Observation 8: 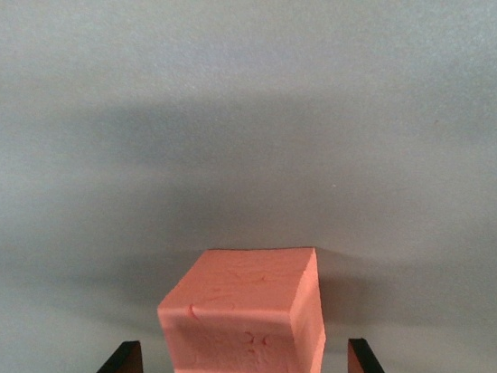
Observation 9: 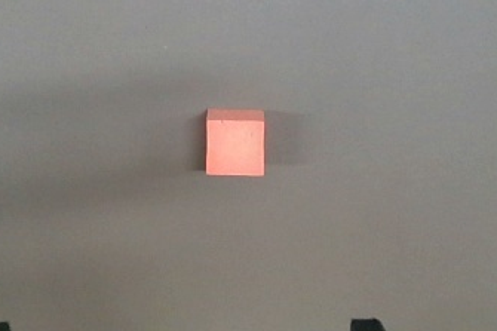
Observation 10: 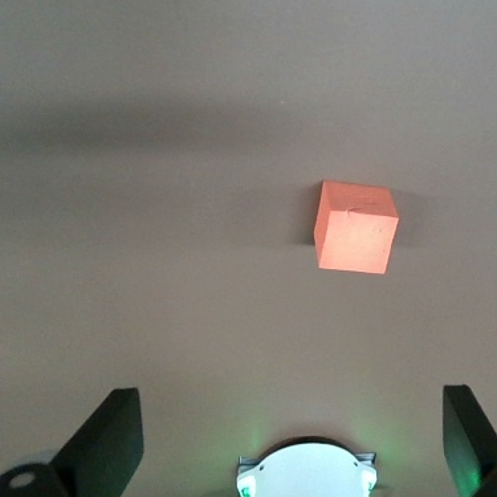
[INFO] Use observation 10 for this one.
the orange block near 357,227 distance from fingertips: 11.3 inches
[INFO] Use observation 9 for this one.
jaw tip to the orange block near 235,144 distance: 17.5 inches
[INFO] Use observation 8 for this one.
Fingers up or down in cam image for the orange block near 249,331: up
